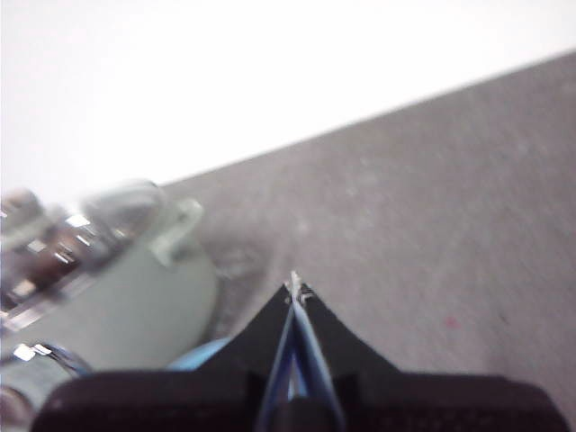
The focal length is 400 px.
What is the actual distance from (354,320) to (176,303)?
0.156 metres

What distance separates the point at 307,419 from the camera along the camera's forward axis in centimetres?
7.1

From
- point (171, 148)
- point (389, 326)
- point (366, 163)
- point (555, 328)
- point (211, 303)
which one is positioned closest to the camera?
point (555, 328)

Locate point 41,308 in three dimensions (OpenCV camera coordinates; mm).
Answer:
(-180, 67, 290)

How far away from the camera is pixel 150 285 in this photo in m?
0.338

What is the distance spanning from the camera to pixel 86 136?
0.882 m

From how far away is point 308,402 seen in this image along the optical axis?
76 mm

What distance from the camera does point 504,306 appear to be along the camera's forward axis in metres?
0.309

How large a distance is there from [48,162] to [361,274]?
2.753ft

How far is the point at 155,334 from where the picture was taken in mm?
338

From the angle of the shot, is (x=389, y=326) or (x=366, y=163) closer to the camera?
(x=389, y=326)

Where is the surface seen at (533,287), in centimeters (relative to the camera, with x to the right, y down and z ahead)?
(18.2, 5.6, 31.3)

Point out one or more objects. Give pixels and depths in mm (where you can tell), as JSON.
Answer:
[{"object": "steamer", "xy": [118, 288], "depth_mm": 318}, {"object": "plate", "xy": [196, 359]}]

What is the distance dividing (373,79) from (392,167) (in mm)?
243

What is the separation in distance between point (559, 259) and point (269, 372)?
32.8 cm

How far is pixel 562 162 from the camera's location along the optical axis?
17.07 inches

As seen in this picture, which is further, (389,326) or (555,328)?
(389,326)

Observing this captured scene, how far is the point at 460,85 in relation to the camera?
28.32 inches
